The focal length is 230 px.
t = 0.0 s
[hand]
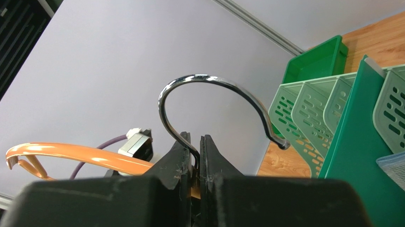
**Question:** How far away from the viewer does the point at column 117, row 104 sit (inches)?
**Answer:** 33 inches.

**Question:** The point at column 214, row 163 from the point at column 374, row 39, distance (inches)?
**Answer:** 34 inches.

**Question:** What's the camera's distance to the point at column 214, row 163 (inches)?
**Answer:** 4 inches.

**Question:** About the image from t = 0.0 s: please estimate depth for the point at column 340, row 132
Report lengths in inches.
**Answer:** 11 inches.

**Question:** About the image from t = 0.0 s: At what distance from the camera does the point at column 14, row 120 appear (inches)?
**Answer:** 29 inches.

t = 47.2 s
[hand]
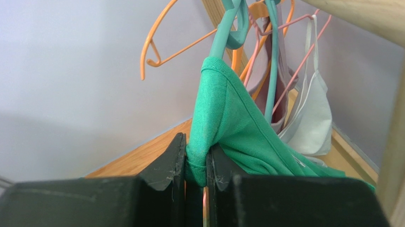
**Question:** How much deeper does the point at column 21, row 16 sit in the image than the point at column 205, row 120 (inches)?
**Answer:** 18 inches.

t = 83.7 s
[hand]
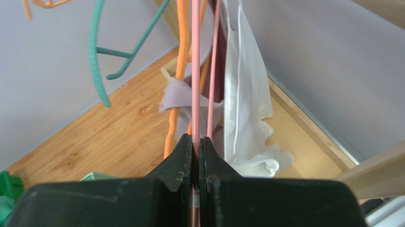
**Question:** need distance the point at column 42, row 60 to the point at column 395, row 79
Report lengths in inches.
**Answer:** 31 inches.

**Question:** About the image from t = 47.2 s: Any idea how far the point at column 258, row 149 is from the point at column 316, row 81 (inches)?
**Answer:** 13 inches.

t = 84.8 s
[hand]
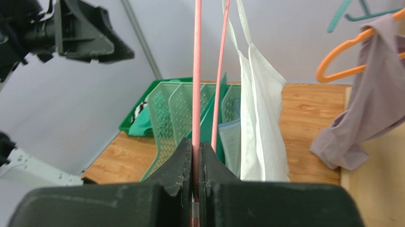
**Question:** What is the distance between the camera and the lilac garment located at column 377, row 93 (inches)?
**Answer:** 16 inches.

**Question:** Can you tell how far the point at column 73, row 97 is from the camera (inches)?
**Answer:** 36 inches.

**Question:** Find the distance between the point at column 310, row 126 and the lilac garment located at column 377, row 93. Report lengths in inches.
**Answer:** 16 inches.

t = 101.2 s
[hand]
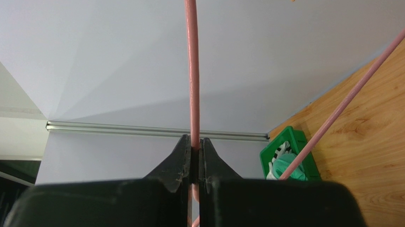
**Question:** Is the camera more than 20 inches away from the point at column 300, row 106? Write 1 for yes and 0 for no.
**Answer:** 1

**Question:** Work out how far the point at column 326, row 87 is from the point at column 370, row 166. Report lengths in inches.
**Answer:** 10 inches.

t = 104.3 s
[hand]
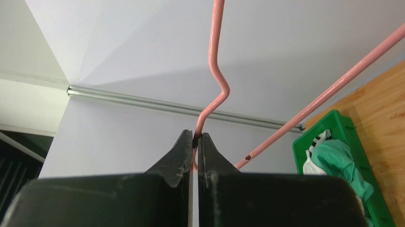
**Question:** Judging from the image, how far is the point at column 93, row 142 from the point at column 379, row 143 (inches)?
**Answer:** 34 inches.

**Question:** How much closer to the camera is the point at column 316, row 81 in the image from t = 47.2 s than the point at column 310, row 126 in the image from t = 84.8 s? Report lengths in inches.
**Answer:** 15 inches.

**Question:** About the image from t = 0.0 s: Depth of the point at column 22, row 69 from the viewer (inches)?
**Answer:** 29 inches.

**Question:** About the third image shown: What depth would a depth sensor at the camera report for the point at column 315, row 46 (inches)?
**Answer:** 17 inches.

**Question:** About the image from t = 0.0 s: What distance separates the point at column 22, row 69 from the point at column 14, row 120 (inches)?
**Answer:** 7 inches.

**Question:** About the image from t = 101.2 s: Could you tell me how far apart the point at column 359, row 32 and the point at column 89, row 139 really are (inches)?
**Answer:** 38 inches.

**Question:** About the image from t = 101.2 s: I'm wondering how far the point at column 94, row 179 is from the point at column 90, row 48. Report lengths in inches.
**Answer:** 21 inches.

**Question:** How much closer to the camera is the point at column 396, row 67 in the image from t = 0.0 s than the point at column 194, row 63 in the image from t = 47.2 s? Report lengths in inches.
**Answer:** 19 inches.

